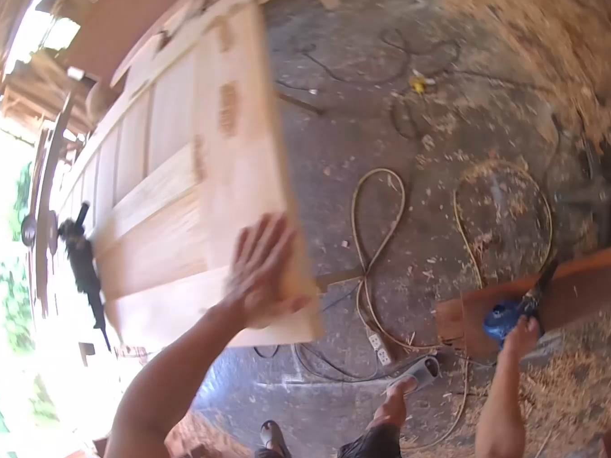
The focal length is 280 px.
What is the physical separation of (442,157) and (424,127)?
169 millimetres

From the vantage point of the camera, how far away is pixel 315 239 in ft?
4.461

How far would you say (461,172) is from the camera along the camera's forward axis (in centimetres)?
104.8

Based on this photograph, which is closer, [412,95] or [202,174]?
[202,174]

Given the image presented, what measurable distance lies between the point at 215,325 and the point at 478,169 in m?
1.154

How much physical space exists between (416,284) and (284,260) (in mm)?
892

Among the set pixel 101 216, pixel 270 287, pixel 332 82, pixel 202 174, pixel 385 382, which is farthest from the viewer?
pixel 332 82

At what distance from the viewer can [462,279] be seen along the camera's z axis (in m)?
1.000

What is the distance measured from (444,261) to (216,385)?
1616 mm

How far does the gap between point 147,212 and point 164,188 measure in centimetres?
8.3

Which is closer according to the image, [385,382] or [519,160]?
[519,160]

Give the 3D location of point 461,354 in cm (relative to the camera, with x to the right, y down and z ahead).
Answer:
(65.2, 52.3, 94.4)

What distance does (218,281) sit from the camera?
45.4 centimetres

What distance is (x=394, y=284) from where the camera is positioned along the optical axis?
1.145 meters

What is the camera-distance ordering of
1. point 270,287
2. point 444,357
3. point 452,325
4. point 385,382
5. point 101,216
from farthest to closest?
1. point 385,382
2. point 444,357
3. point 452,325
4. point 101,216
5. point 270,287

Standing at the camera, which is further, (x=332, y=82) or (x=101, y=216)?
(x=332, y=82)

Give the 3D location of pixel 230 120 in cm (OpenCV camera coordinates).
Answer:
(-14.0, -20.2, 47.2)

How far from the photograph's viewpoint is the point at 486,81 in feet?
3.248

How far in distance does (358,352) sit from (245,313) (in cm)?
99.5

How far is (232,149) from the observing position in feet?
1.500

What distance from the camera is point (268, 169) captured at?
41.6 centimetres

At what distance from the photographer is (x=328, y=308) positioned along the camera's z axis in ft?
4.126

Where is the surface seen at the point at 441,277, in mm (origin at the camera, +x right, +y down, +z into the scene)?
(565, 197, 1044)
